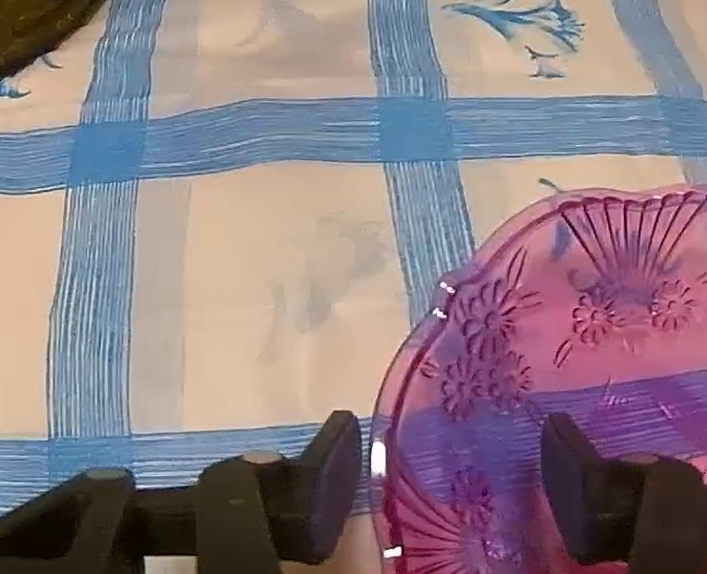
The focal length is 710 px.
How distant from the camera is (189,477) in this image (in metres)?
0.192

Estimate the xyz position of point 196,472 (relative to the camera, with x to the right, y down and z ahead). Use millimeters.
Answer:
(-45, 52, 192)

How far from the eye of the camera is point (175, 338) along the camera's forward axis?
210mm

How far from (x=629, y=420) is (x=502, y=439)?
0.139ft

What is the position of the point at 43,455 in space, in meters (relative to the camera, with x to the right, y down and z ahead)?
(-0.092, 0.049, 0.192)

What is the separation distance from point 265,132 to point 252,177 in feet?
0.066

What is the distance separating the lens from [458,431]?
7.40 inches

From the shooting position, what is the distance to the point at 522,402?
0.201m

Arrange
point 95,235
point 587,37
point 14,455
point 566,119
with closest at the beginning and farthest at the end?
point 14,455
point 95,235
point 566,119
point 587,37

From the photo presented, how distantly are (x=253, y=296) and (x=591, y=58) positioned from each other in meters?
0.169

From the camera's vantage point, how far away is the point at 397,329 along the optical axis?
215mm

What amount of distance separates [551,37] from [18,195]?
0.218 m

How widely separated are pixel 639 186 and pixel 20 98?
24.1 cm

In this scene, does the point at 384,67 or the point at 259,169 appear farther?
the point at 384,67

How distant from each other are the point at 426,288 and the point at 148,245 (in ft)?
0.297

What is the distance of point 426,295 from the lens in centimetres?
22.1

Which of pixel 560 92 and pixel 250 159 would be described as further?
pixel 560 92

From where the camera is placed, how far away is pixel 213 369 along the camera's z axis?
20.7 centimetres

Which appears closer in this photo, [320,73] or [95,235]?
[95,235]

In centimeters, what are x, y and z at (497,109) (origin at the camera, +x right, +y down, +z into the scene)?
(5.3, -6.7, 25.6)

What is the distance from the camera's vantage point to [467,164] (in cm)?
24.4

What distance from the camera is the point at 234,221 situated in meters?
0.230

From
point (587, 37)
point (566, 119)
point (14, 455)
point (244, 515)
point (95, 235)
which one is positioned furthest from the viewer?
point (587, 37)
